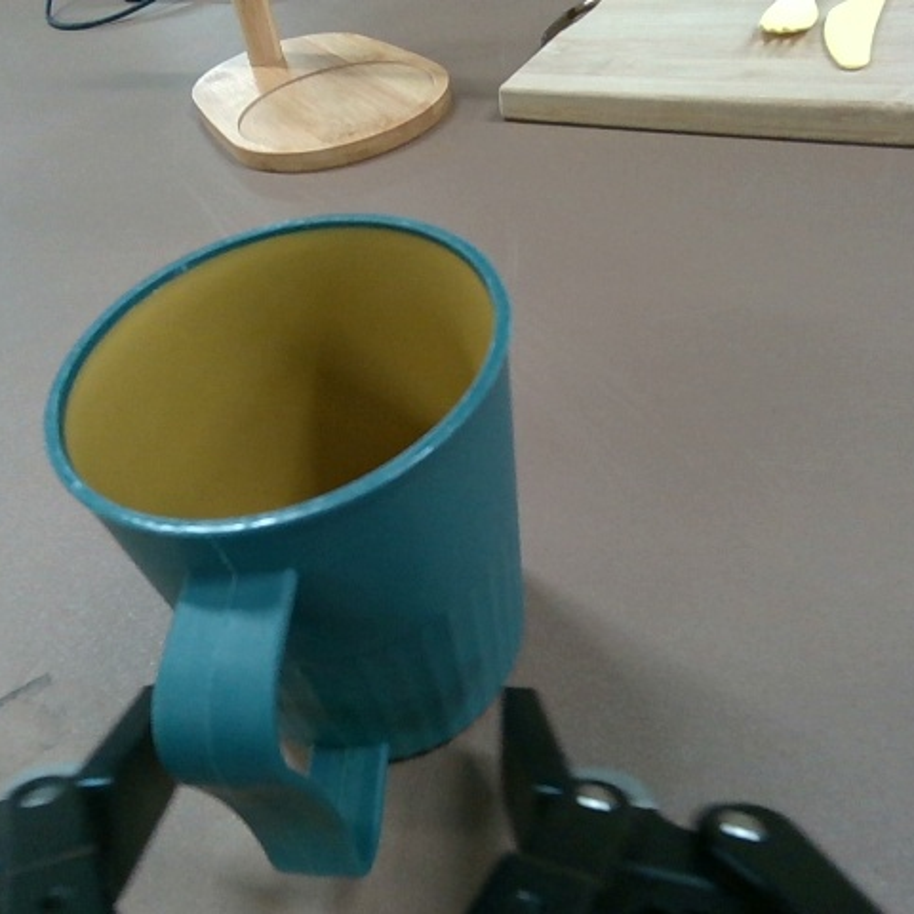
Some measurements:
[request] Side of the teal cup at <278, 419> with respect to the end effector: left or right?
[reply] Left
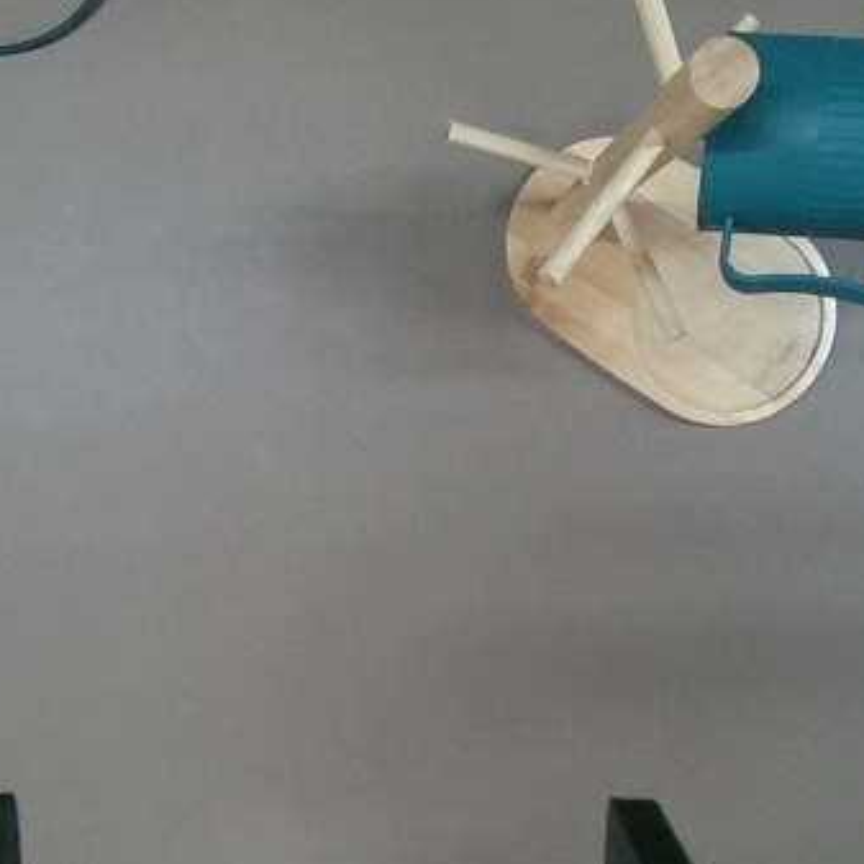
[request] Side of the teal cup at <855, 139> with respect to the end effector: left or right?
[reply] Right
